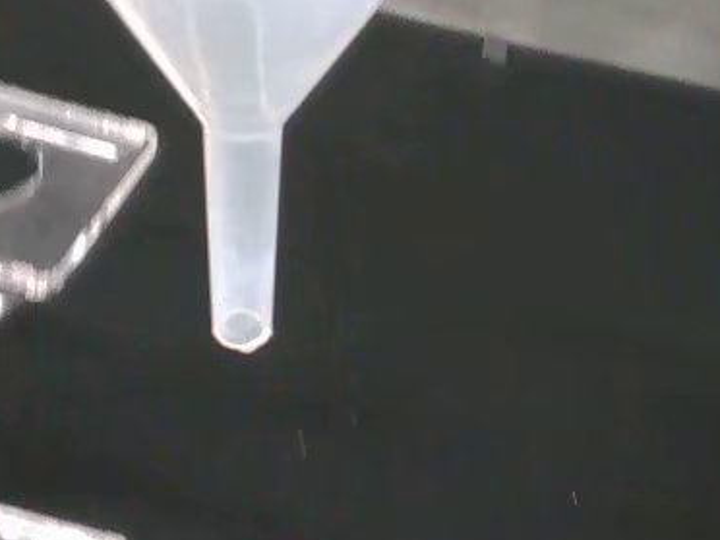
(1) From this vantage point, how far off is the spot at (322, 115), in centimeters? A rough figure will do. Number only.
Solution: 74
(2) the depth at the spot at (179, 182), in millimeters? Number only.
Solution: 651
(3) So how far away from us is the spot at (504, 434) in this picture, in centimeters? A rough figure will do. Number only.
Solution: 53
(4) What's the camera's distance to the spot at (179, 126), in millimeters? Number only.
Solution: 700
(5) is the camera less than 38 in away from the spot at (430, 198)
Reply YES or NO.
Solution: YES
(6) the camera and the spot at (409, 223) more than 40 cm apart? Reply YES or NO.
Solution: YES
